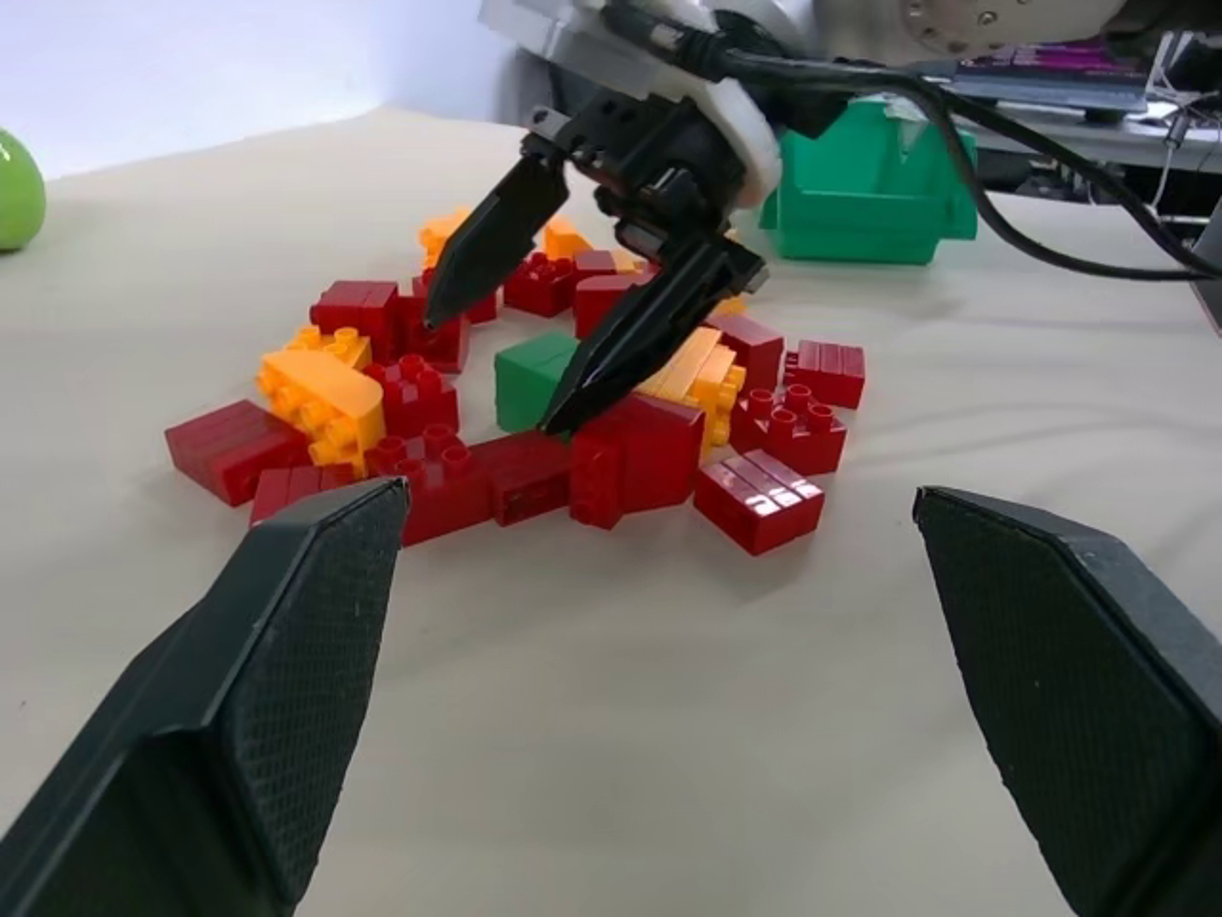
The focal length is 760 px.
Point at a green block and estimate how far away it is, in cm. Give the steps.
Location: (537, 379)
Opposite edges: (500, 427), (545, 332)
Apparent span = sqrt((545 - 500)**2 + (427 - 332)**2) = 105 px
Real span ~ 4.2 cm
Depth = focal length * real span / apparent span = 760 * 4.2 / 105 = 30.4 cm
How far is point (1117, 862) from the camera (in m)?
0.064
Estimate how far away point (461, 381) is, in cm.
33.8
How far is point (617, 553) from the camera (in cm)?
23.9
